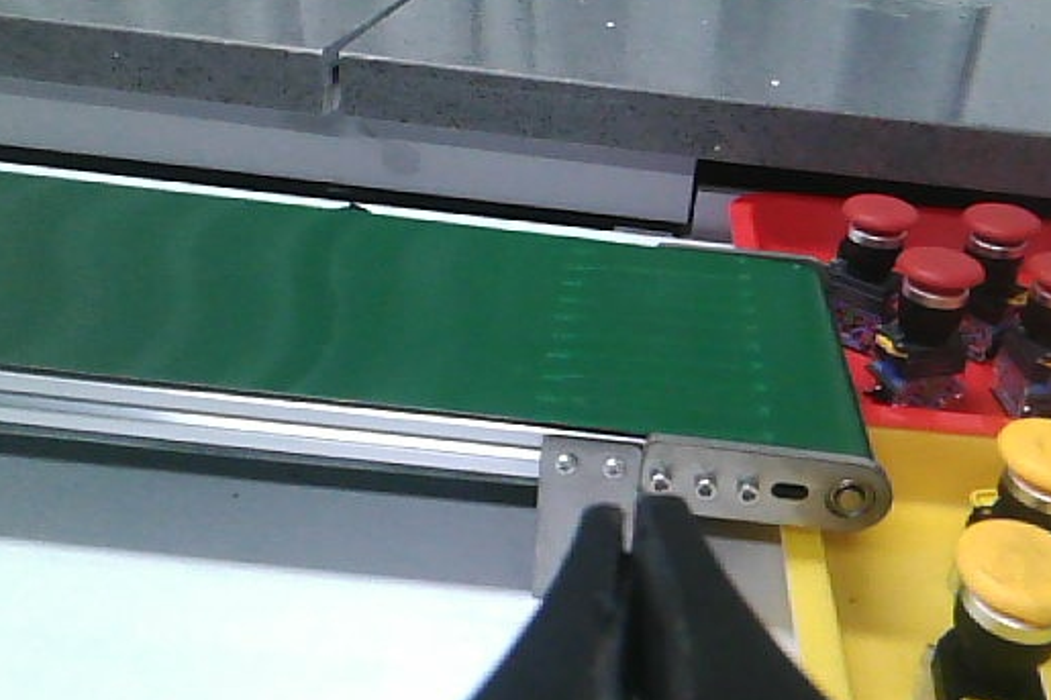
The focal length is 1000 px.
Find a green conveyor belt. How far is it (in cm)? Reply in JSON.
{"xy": [149, 286], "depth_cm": 37.9}
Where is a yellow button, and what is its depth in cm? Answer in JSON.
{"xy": [1015, 564], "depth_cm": 28.4}
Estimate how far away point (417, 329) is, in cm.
37.1
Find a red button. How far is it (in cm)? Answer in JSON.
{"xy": [880, 215], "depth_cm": 49.6}
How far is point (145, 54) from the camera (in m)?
0.60
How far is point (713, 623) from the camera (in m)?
0.09
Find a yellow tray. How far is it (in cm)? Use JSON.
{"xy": [870, 592], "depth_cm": 37.0}
